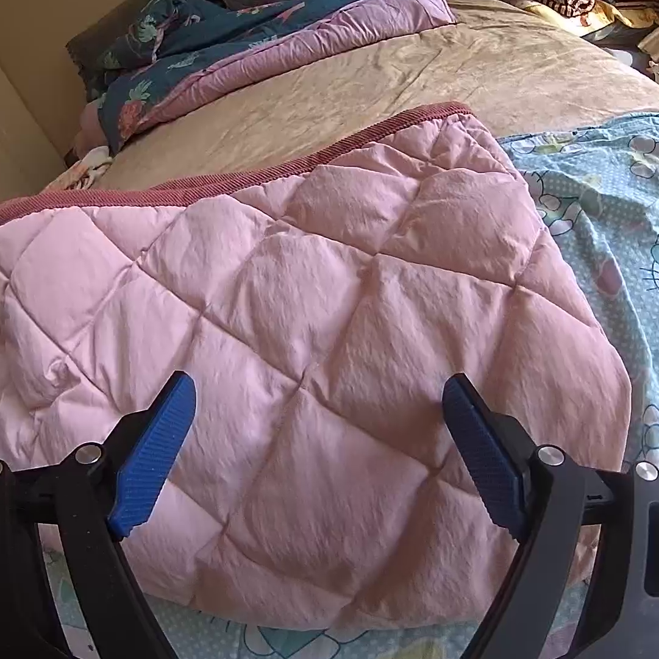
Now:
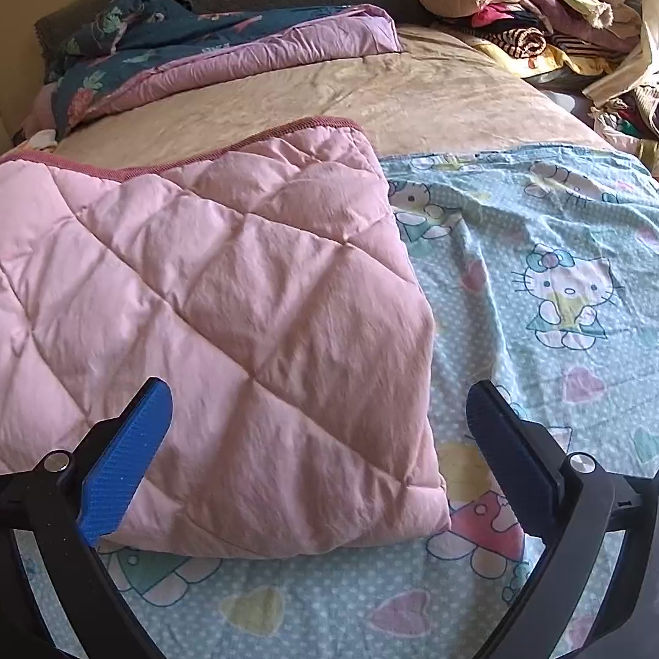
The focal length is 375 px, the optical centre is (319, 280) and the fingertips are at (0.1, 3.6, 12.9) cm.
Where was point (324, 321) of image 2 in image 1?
[521, 403]
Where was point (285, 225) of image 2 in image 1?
[433, 267]
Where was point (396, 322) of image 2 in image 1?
[596, 391]
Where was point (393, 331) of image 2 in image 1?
[595, 404]
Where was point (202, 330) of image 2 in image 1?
[363, 425]
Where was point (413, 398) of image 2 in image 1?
[613, 457]
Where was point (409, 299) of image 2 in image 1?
[601, 351]
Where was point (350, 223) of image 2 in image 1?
[513, 256]
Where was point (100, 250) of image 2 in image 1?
[192, 319]
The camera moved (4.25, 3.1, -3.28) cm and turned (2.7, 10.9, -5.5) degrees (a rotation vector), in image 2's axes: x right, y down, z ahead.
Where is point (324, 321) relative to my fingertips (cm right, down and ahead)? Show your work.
In image 1: (521, 403)
Lens distortion: too large to triangulate
Depth by eye ≈ 16.5 cm
Right of the camera = (x - centre x) · depth / focal length = (324 - 319) · 16.5 / 375 = 0.2 cm
Down from the camera = (y - centre y) · depth / focal length = (321 - 280) · 16.5 / 375 = 1.8 cm
Offset = (right, down, depth) - fingertips = (0.2, 1.8, 16.5) - (0.1, 3.6, 12.9) = (0.1, -1.8, 3.6) cm
Between the fingers? no
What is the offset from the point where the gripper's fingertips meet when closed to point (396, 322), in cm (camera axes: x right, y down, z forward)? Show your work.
In image 1: (596, 391)
Lens distortion: too large to triangulate
Depth by eye ≈ 15.9 cm
Right of the camera = (x - centre x) · depth / focal length = (396 - 319) · 15.9 / 375 = 3.3 cm
Down from the camera = (y - centre y) · depth / focal length = (322 - 280) · 15.9 / 375 = 1.8 cm
Offset = (right, down, depth) - fingertips = (3.3, 1.8, 15.9) - (0.1, 3.6, 12.9) = (3.2, -1.8, 3.0) cm
Between the fingers? no
